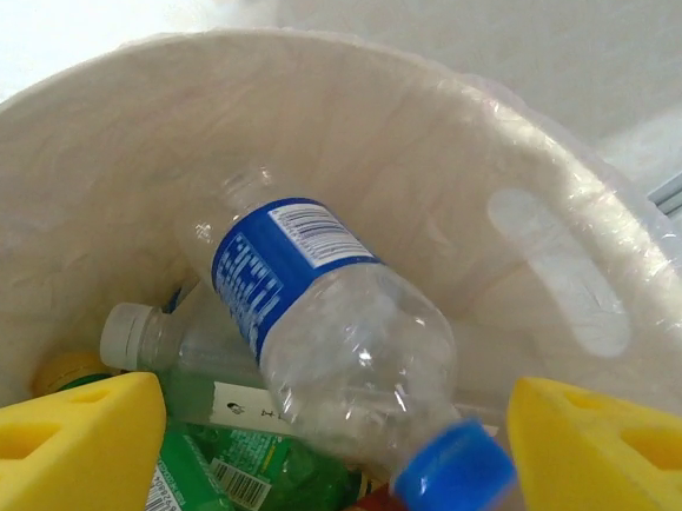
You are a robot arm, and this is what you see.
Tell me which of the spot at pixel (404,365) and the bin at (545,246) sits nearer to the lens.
the spot at pixel (404,365)
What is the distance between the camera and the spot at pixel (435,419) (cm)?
approx. 13.8 centimetres
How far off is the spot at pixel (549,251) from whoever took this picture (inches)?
approx. 8.2 inches
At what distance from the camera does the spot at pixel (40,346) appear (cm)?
approx. 16.4 centimetres
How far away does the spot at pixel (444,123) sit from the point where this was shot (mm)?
approx. 205 millimetres
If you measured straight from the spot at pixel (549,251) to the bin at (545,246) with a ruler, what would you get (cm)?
approx. 0.3 centimetres
